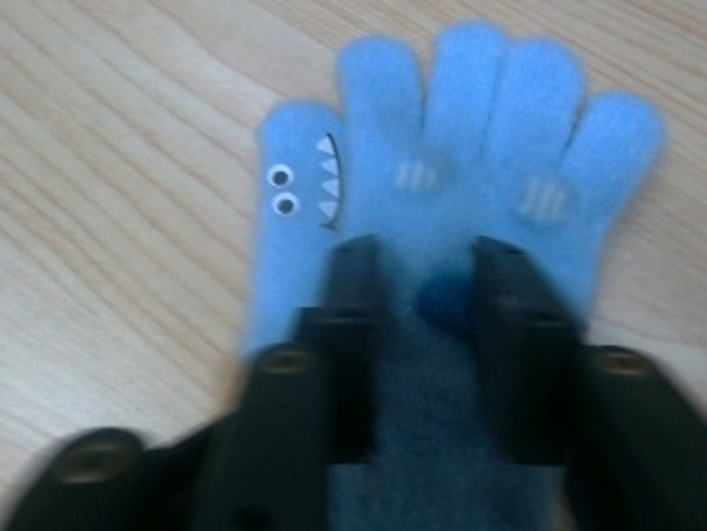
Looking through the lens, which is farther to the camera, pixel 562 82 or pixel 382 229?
pixel 562 82

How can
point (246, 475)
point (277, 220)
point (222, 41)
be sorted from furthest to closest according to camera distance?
point (222, 41)
point (277, 220)
point (246, 475)

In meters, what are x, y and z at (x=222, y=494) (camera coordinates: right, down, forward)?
(-0.013, 0.023, 0.052)

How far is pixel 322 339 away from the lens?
0.248 feet

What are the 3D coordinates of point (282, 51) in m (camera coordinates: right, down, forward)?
(-0.019, -0.056, 0.135)

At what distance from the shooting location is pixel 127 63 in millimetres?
135

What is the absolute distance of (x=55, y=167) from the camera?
127 mm

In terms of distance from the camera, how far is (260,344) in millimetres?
89

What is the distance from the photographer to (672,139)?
124 millimetres

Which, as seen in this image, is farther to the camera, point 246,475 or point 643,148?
point 643,148

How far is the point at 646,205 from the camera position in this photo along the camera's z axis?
0.390 ft

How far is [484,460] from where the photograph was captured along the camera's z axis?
8.5cm

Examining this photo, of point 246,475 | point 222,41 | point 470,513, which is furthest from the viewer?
point 222,41

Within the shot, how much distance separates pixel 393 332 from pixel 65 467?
0.170 ft

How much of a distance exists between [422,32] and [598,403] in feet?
0.353

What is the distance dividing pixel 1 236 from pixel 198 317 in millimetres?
51

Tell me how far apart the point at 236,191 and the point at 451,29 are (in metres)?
0.066

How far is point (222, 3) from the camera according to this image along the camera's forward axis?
0.140 metres

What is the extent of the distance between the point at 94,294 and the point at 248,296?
0.035 m

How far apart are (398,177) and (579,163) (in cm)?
4.7

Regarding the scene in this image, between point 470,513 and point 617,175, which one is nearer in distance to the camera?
point 470,513

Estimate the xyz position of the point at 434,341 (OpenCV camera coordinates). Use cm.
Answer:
(1.4, 1.3, 9.1)

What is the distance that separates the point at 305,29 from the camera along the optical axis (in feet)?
0.448
